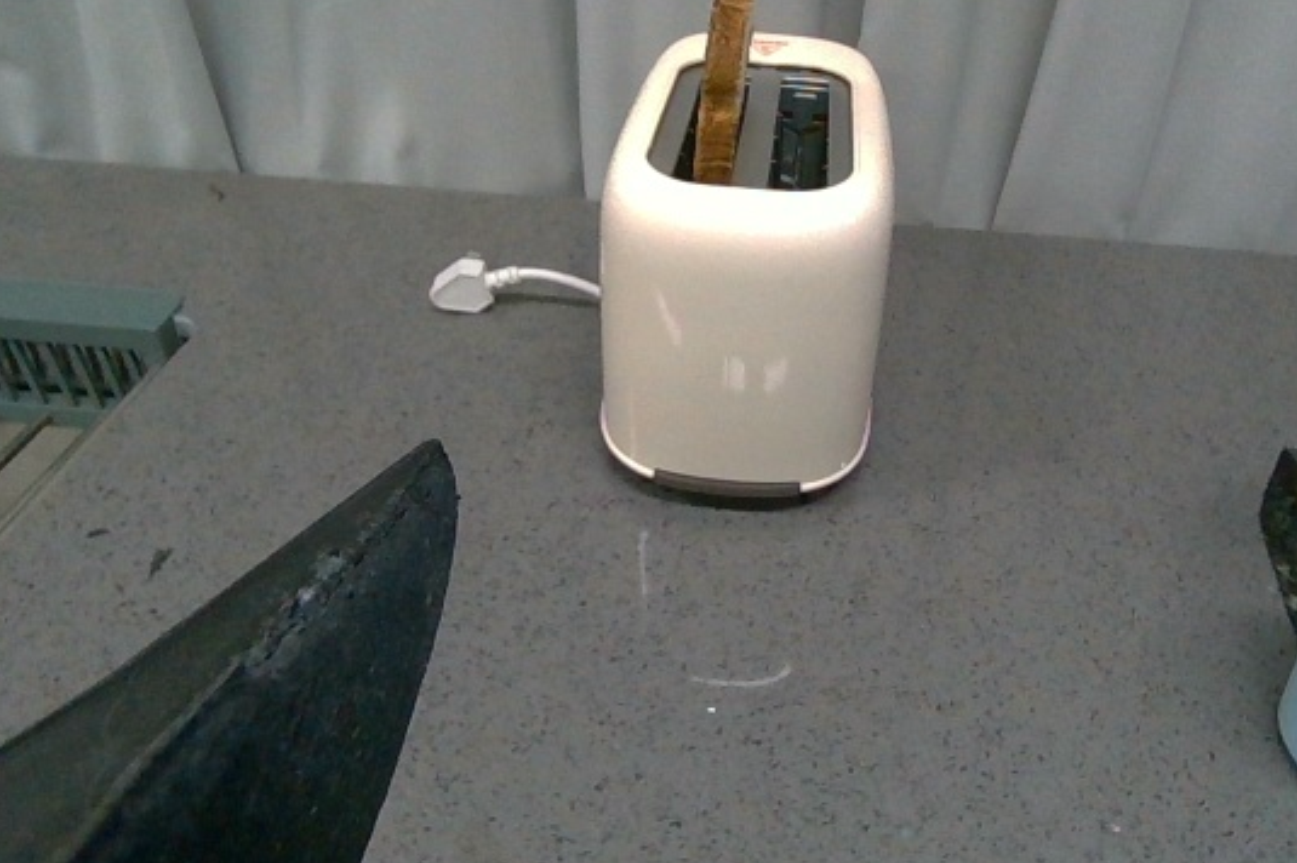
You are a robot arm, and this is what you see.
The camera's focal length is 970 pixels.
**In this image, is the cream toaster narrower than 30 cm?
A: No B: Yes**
B

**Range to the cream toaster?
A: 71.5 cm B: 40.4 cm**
B

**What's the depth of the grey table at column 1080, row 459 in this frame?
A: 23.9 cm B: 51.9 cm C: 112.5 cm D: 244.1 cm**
B

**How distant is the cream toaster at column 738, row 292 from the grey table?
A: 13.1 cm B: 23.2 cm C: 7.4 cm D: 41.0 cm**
B

